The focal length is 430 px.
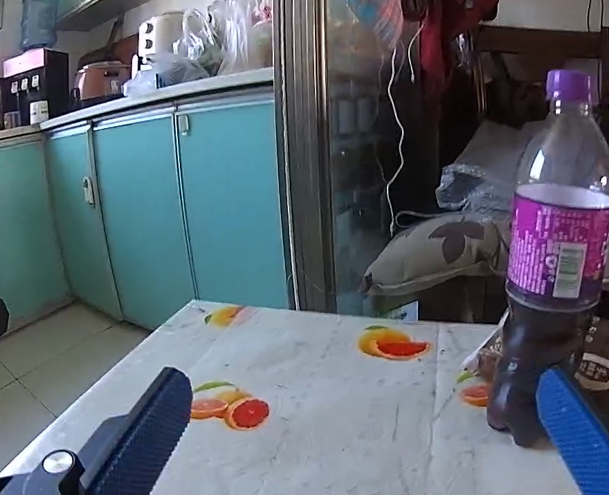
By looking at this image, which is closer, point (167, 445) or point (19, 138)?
point (167, 445)

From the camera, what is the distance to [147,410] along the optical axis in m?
0.091

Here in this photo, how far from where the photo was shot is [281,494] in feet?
0.786

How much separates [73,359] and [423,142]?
4.071 ft

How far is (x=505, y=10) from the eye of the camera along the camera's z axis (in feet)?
3.185

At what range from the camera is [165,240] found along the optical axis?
114.8 cm

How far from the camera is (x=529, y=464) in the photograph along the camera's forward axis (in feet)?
0.759

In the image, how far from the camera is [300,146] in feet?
1.888

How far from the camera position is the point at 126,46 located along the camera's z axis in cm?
171.1

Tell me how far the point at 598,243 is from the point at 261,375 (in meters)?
0.292

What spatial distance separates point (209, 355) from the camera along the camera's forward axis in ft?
1.326

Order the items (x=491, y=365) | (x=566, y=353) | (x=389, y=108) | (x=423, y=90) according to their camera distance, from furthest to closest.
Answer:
(x=423, y=90) > (x=389, y=108) > (x=491, y=365) > (x=566, y=353)

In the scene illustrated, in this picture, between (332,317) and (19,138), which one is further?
(19,138)

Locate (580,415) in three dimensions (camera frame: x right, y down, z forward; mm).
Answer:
(62, 39, 77)

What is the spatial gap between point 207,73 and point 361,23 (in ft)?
2.077

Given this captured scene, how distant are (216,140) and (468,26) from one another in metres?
0.629

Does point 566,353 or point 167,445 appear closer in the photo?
point 167,445

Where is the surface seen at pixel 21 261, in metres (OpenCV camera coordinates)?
(-1.126, 0.052, 1.413)

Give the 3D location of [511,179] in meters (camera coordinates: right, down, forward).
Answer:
(0.350, -0.118, 0.658)

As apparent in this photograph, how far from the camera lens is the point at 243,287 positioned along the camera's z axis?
1.042 metres

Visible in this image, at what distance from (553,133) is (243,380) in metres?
0.311

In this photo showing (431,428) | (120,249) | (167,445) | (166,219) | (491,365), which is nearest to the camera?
(167,445)

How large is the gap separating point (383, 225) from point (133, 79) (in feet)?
2.503
